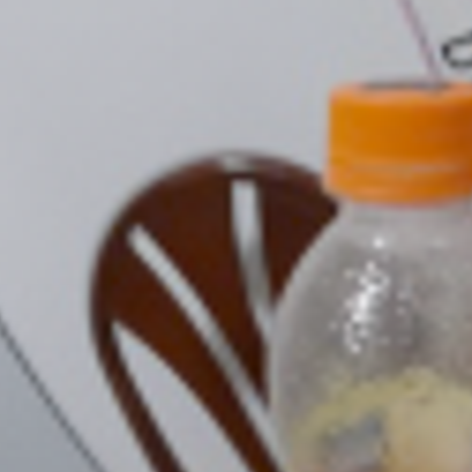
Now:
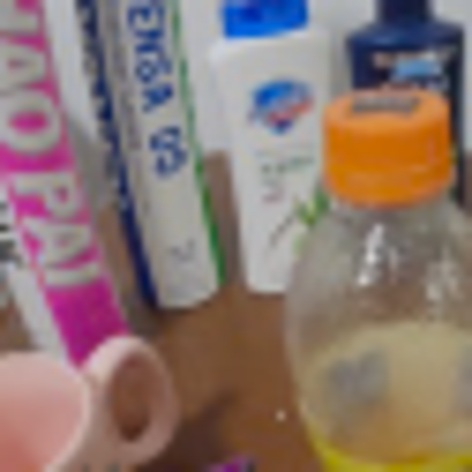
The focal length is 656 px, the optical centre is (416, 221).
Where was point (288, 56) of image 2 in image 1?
out of view
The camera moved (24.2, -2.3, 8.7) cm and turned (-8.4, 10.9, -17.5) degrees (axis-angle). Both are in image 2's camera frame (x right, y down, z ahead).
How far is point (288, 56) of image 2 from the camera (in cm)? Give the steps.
Match in image 1: out of view, so can't triangulate
Depth by eye: about 39.4 cm
